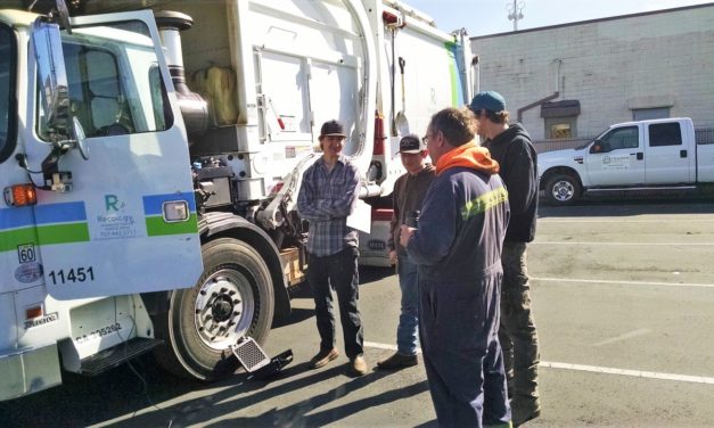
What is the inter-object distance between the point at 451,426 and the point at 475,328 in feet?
1.55

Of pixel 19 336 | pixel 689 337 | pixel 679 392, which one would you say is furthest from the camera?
pixel 689 337

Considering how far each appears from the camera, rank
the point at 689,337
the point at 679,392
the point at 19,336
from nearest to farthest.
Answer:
1. the point at 19,336
2. the point at 679,392
3. the point at 689,337

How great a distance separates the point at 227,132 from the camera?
190 inches

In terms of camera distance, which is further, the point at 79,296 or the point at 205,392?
the point at 205,392

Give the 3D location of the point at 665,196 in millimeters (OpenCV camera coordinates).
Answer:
(7900, -452, 14883)

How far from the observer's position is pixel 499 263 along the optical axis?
285 cm

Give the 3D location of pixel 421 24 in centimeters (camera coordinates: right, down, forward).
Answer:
(91, -266, 817)

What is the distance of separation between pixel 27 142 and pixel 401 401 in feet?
9.18

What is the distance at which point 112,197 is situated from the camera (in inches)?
133

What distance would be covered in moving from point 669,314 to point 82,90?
5384mm

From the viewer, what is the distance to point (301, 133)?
549 cm

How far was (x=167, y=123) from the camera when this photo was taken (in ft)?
11.6

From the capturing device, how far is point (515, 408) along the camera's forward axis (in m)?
3.58

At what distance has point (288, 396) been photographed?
409 centimetres

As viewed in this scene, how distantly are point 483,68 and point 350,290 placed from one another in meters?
19.0

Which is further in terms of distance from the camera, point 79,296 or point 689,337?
point 689,337

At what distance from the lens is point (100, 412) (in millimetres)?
3979

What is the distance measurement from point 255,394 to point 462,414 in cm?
193

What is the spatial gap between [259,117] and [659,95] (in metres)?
18.4

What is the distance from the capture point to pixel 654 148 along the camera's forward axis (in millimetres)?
13586

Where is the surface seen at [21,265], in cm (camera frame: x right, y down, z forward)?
(-188, 29, 325)
